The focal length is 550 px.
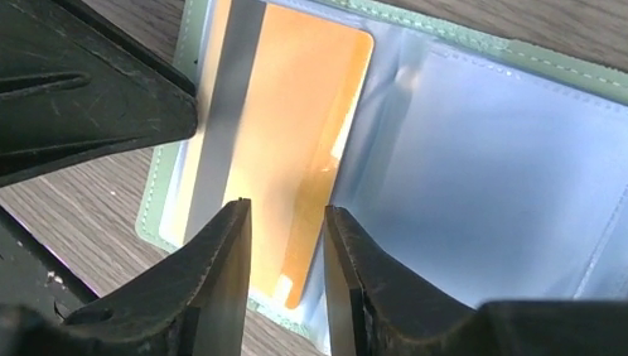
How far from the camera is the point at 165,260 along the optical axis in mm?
100

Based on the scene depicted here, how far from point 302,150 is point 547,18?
7.3 cm

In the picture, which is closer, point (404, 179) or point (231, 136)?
point (404, 179)

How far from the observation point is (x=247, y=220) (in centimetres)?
14.8

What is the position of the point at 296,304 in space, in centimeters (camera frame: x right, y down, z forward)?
(-0.6, 4.0, 17.5)

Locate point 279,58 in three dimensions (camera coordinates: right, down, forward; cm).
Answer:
(-1.0, -3.5, 16.0)

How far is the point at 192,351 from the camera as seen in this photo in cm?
7.1

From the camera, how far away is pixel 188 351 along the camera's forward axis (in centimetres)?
6.9

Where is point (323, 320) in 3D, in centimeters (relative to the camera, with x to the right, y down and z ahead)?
(0.3, 4.4, 17.3)

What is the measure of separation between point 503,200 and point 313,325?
0.074m

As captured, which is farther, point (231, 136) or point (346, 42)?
point (231, 136)

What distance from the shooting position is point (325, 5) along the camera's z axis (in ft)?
0.495

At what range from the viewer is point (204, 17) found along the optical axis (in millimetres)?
171

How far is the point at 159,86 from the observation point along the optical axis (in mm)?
154

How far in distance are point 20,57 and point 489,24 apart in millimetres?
119

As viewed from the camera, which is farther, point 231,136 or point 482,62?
point 231,136

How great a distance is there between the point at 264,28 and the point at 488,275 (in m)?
0.093

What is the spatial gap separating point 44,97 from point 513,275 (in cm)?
13.1

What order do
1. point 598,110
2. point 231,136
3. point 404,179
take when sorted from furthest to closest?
point 231,136 → point 404,179 → point 598,110

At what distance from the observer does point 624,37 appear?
123 millimetres

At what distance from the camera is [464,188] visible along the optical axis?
5.52 inches

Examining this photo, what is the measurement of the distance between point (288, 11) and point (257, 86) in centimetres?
2.4

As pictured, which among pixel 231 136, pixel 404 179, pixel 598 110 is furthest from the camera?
pixel 231 136
